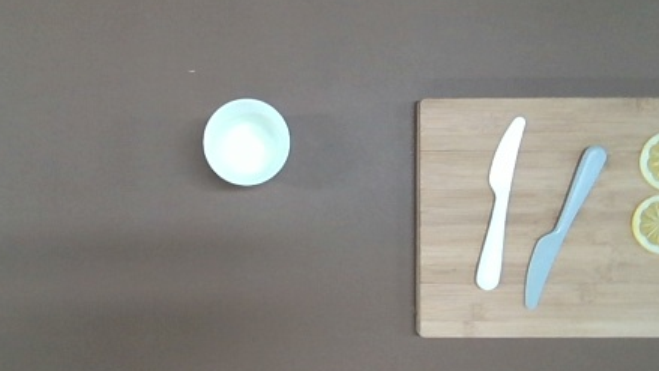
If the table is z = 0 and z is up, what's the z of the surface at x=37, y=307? about 0.0 centimetres
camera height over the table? about 59.1 centimetres
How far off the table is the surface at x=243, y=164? about 3.7 centimetres
